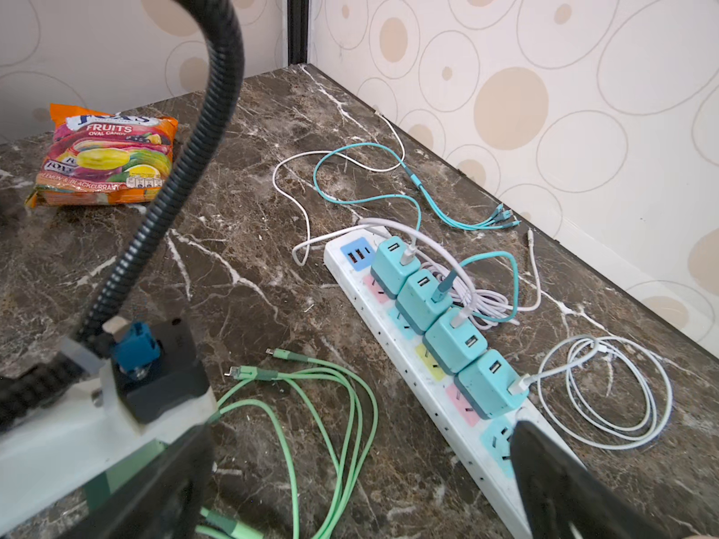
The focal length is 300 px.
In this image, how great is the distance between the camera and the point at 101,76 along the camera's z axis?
44.2 cm

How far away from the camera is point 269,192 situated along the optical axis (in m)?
0.396

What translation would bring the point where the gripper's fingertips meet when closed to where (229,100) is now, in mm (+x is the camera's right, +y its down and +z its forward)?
(-41, -99, 0)

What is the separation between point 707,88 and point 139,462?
0.576m

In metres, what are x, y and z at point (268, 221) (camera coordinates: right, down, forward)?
(-0.110, -0.055, 0.369)

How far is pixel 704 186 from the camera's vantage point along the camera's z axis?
13.60 inches

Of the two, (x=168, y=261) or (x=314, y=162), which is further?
(x=314, y=162)

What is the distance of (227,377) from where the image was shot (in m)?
0.268

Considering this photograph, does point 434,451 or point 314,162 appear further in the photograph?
point 314,162

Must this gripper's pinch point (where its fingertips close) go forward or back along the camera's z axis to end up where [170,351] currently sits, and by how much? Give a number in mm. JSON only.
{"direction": "forward", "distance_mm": 49}

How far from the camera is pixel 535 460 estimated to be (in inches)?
3.12

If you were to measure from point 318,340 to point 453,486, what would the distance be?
0.165 metres

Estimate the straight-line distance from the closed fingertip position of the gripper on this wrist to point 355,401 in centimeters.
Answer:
19.2

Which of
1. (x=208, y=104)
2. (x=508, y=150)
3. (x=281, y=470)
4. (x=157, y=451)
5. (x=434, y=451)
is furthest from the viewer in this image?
(x=508, y=150)

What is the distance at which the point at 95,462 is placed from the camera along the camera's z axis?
0.124 meters

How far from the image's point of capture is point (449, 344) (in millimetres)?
251

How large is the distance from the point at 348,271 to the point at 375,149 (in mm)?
256

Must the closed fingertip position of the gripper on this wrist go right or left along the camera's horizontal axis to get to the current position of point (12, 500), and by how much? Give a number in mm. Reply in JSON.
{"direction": "left", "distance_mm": 131}

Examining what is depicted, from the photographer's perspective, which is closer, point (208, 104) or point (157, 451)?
point (208, 104)

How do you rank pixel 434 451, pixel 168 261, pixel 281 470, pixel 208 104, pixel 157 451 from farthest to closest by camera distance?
1. pixel 168 261
2. pixel 434 451
3. pixel 281 470
4. pixel 157 451
5. pixel 208 104

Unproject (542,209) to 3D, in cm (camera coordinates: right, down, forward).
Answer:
(29.1, -8.9, 47.7)

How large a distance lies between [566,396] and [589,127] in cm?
31.8

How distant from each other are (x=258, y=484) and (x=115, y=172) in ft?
1.077

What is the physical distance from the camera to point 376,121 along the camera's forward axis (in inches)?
21.00

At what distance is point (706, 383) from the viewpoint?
36.0 cm

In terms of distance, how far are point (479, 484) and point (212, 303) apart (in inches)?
11.23

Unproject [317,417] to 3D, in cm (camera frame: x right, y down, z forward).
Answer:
(-3.5, 11.9, 26.1)
